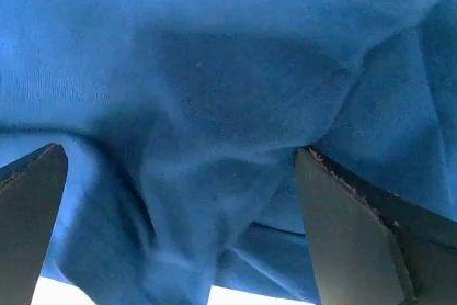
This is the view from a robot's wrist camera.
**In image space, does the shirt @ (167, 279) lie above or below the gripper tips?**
below

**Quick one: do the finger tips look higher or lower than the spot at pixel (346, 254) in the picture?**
higher

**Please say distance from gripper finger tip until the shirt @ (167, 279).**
56 mm

